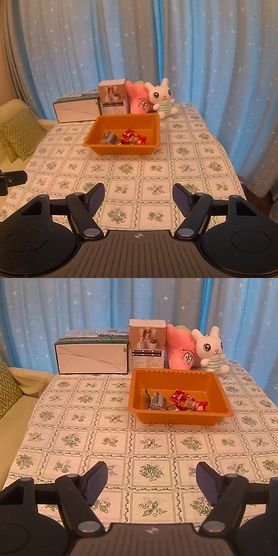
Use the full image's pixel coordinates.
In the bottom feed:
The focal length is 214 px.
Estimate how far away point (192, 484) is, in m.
0.432
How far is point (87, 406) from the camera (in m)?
0.620
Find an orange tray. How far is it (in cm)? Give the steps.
Location: (223, 402)
Endpoints: (129, 395), (227, 398)
Span in pixels = sqrt((227 - 129)^2 + (398 - 395)^2) = 98 px
Physical span ≈ 27.4 cm
Depth = focal length * physical span / span in pixels = 214 * 27.4 / 98 = 59.8 cm
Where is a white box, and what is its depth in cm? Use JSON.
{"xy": [92, 357], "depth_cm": 74.2}
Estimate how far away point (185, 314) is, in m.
0.866
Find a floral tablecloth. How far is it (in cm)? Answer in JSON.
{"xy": [149, 445], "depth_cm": 52.0}
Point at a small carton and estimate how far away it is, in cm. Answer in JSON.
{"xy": [147, 348], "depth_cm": 75.3}
